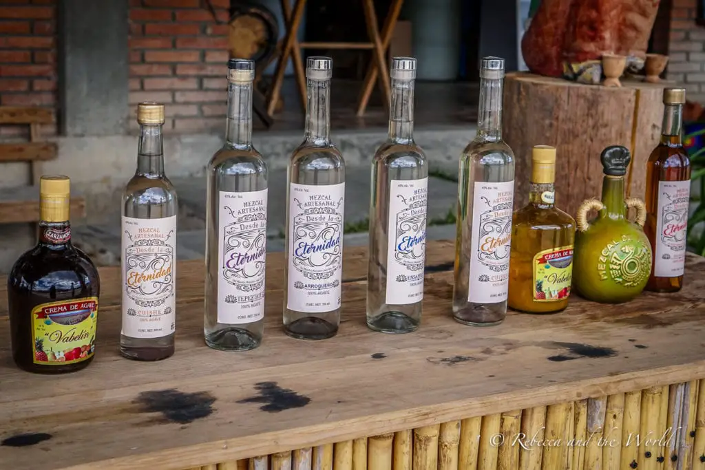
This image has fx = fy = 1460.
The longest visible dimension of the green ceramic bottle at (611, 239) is 0.21 meters.
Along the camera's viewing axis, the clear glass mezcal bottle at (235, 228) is 1.67 meters out.
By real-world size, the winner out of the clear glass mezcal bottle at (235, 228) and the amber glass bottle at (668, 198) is the clear glass mezcal bottle.
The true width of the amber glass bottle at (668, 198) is 0.06 meters.
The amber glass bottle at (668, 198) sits 2.00 meters from the camera.
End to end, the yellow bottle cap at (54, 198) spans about 0.05 meters.
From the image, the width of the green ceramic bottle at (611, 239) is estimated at 0.10 meters.
